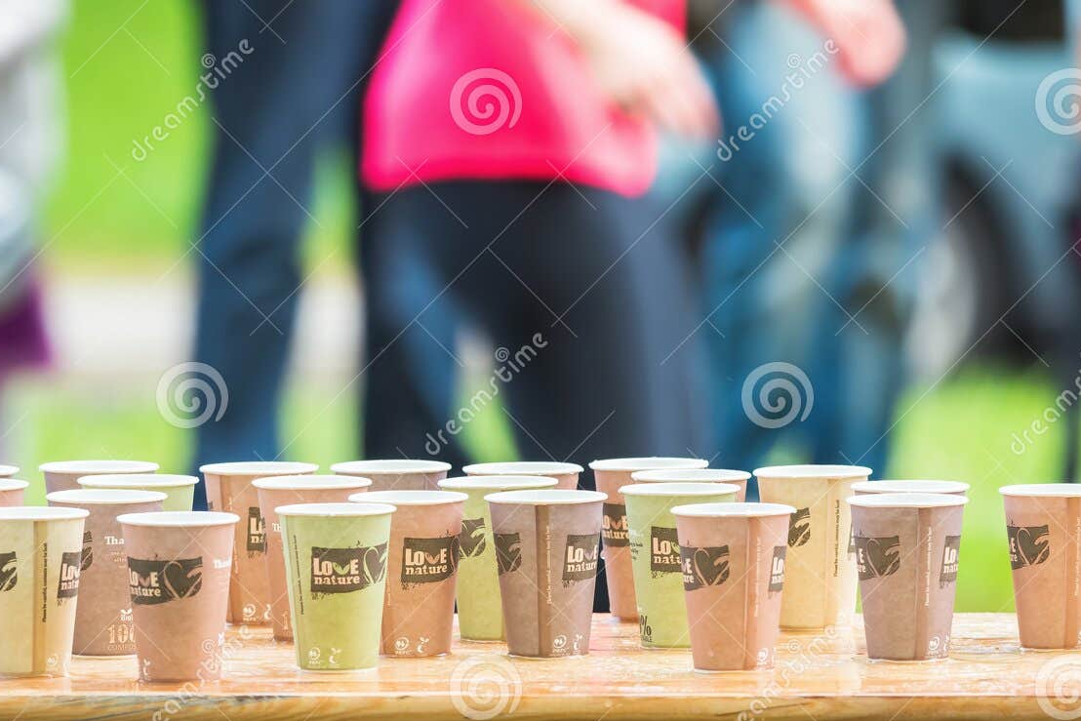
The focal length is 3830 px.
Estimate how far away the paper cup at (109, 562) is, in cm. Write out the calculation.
Opposite edges: (105, 489), (105, 656)
Real size ≈ 18.2 cm
Apparent size = 656 - 489 = 167 px
Distance from the camera = focal length × real size / apparent size = 3830 × 18.2 / 167 = 417.4 cm
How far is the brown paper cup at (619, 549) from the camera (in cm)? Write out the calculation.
Opposite edges: (633, 457), (633, 623)
Real size ≈ 19.8 cm
Apparent size = 623 - 457 = 166 px
Distance from the camera = focal length × real size / apparent size = 3830 × 19.8 / 166 = 456.8 cm
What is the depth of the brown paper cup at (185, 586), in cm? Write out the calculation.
Opposite edges: (178, 512), (178, 683)
Real size ≈ 17.3 cm
Apparent size = 683 - 512 = 171 px
Distance from the camera = focal length × real size / apparent size = 3830 × 17.3 / 171 = 387.5 cm
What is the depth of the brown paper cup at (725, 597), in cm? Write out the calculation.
Opposite edges: (731, 502), (731, 672)
Real size ≈ 17.5 cm
Apparent size = 672 - 502 = 170 px
Distance from the camera = focal length × real size / apparent size = 3830 × 17.5 / 170 = 394.3 cm
